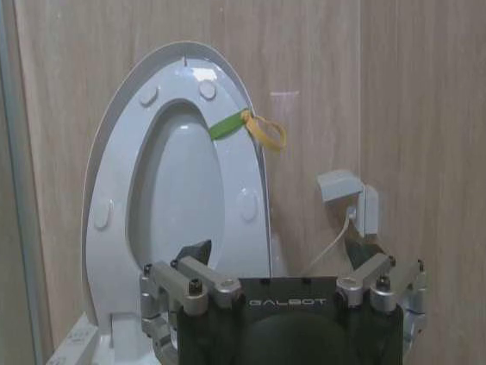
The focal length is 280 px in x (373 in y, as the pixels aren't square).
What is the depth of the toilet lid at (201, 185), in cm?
56.5
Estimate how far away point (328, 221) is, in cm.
89.4
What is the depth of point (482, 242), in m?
0.390
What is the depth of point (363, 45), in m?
0.845
